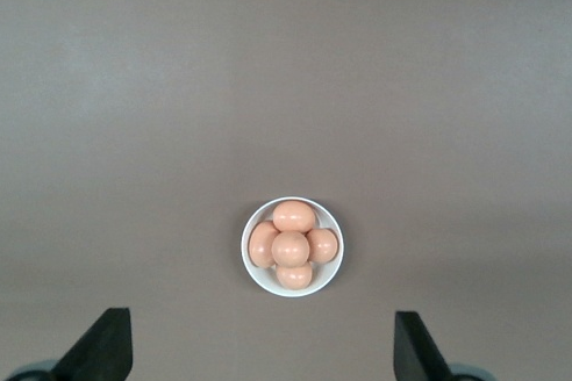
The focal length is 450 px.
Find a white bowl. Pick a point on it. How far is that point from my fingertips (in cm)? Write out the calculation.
Where the fingertips would meet: at (266, 320), depth ≈ 16.4 cm
White bowl: at (324, 271), depth ≈ 53.7 cm
Forward = object depth - fingertip depth = 53.7 - 16.4 = 37.3 cm
Right of the fingertips ≈ 4.5 cm
Down from the fingertips ≈ 7.7 cm
Total distance = sqrt(forward^2 + right^2 + down^2) = sqrt(37.3^2 + 4.5^2 + 7.7^2) = 38.4 cm
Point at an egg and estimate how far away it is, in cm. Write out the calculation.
Location: (291, 247)
Edges: (272, 249), (309, 249)
Size in pixels = 309 - 272 = 37 px
Actual size ≈ 4.2 cm
Depth = focal length * actual size / size in pixels = 450 * 4.2 / 37 = 51.1 cm
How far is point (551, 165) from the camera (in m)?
0.554
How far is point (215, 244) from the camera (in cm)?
57.5
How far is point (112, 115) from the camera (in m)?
0.565
